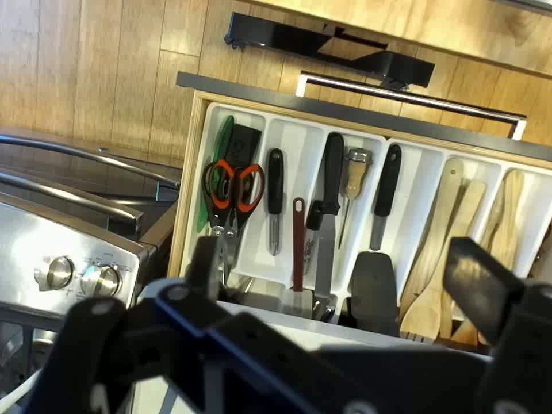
What's the range from the camera to the surface at [228, 118]? In m, please. Tell me briefly. Answer: Looks like 0.680 metres.
What's the range from the camera to the surface at [334, 200]? In m, please. Tell me briefly. Answer: Looks like 0.726 metres.
What's the range from the camera to the surface at [288, 280]? In m, please. Tell me briefly. Answer: Looks like 0.764 metres.
What's the range from the camera to the surface at [168, 234]? In m, please. Tell me briefly. Answer: Looks like 0.750 metres.
What's the range from the camera to the surface at [131, 292]? In m, please. Tell me briefly. Answer: Looks like 0.604 metres.
What's the range from the camera to the surface at [102, 112]? In m, please. Tell me briefly. Answer: Looks like 1.446 metres.
Determine whether the surface at [508, 291] is positioned at a distance of less than 0.2 metres from the camera. Answer: yes
I'm wondering how far the surface at [508, 291] is from the surface at [228, 118]. In m, please. Tell me briefly. Answer: Approximately 0.594 metres.
